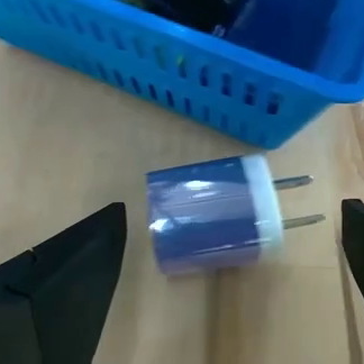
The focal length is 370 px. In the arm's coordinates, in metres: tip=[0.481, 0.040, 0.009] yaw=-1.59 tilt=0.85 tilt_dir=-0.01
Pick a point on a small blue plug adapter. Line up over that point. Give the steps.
Small blue plug adapter: at (211, 217)
Going straight down, the gripper lands at: (242, 220)
Offset right in the image: about -0.009 m
Offset up in the image: about -0.002 m
Image right, in the arm's axes = (cos(yaw), sin(yaw)) = (cos(-1.59), sin(-1.59)) = (-0.019, -1.000)
Image up, in the arm's axes = (-sin(yaw), cos(yaw)) = (1.000, -0.019)
Move = offset right * image right + offset up * image up = -0.009 * (-0.019, -1.000) + (-0.002) * (1.000, -0.019) = (-0.002, 0.009) m
Target = tip + move = (0.481, 0.040) + (-0.002, 0.009) = (0.479, 0.049) m
Distance to move = sqrt((-0.002)^2 + 0.009^2) = 0.009 m
Lined up to begin with (within 0.02 m)? 0.009 < 0.02, so yes
